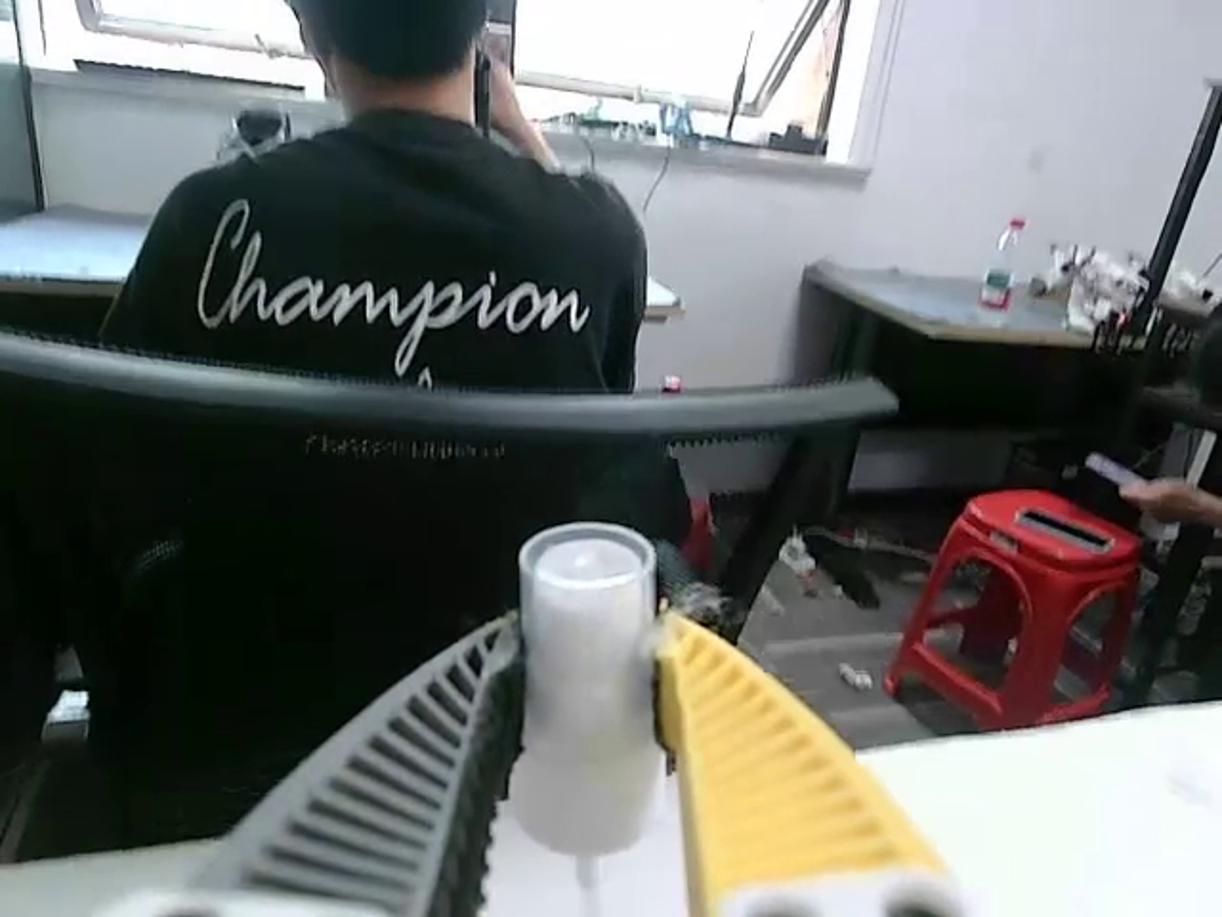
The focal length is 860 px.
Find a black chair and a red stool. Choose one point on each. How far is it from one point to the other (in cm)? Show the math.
Black chair: pixel (384, 409), depth ≈ 37.7 cm
Red stool: pixel (1032, 575), depth ≈ 152.4 cm
Offset across the image ≈ 86.6 cm
Depth offset = 152.4 - 37.7 = 114.7 cm
Distance = √(offset across the image² + depth offset²) = √(86.6² + 114.7²) = 143.7 cm
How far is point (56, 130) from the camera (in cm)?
162.5
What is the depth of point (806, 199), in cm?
212.6
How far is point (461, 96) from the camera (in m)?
0.61
